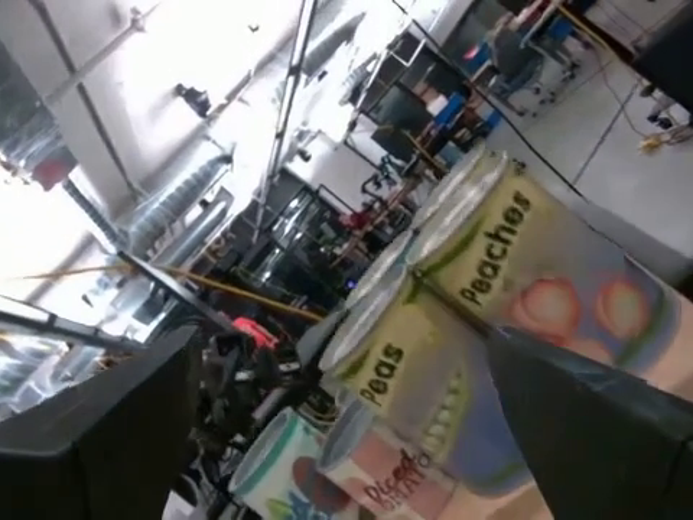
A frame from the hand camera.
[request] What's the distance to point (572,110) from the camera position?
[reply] 4.95 meters
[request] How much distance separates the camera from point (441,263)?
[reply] 0.21 meters
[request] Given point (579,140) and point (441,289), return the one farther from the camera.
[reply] point (579,140)
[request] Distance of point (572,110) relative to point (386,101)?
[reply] 1.89 meters
